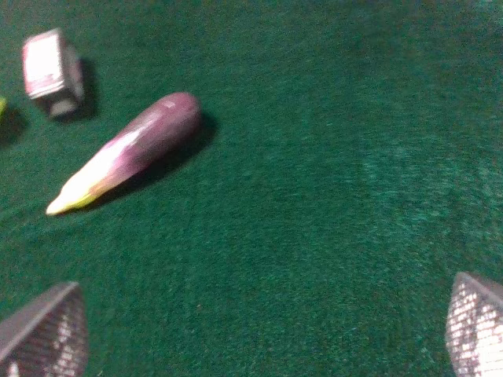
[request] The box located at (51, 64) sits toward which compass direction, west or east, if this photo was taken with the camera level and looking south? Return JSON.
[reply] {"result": "east"}
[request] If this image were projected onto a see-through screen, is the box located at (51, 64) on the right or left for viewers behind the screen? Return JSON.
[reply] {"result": "right"}
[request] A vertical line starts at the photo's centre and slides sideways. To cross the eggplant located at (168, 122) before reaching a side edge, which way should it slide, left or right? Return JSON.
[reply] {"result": "left"}
